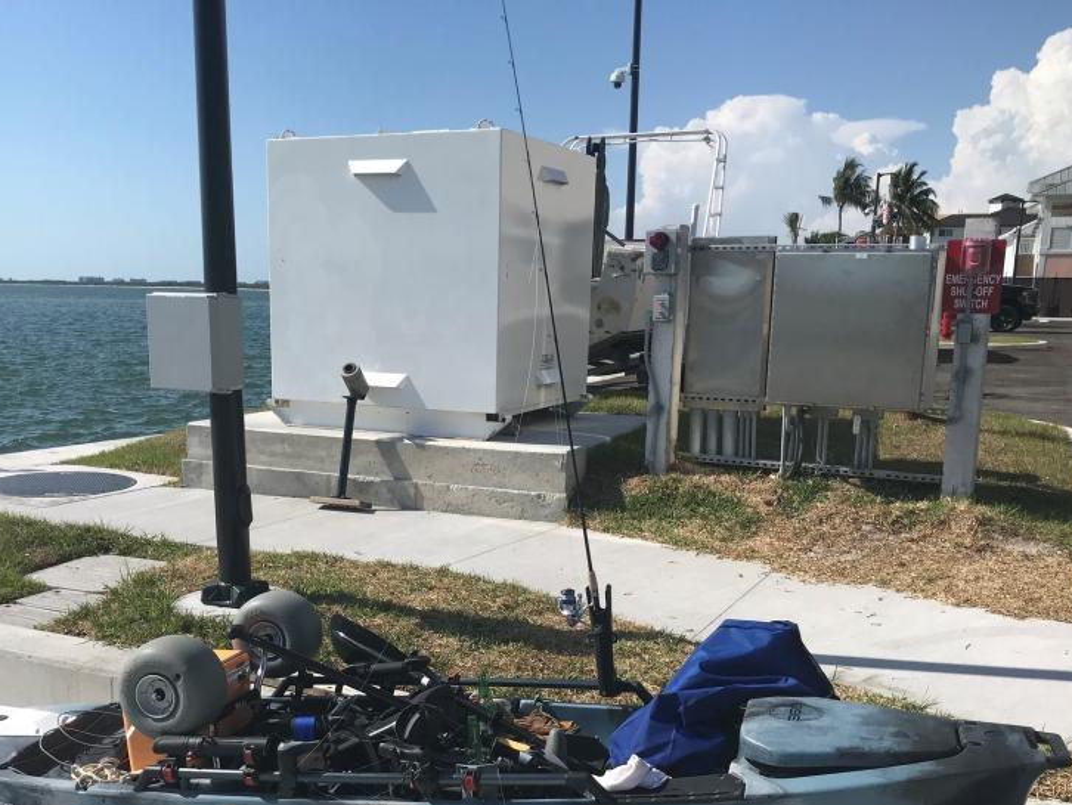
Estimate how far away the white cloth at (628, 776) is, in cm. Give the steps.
Endpoints: (595, 779), (669, 778)
True span ≈ 23.9 cm
Span in pixels = sqrt((669 - 595)^2 + (779 - 778)^2) = 74 px
Focal length ≈ 1140 px
Depth = focal length * true span / span in pixels = 1140 * 23.9 / 74 = 368.2 cm
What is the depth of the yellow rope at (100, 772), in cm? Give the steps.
Endpoints: (70, 779), (126, 768)
True span ≈ 21.4 cm
Span in pixels = sqrt((126 - 70)^2 + (779 - 768)^2) = 57 px
Depth = focal length * true span / span in pixels = 1140 * 21.4 / 57 = 428.0 cm
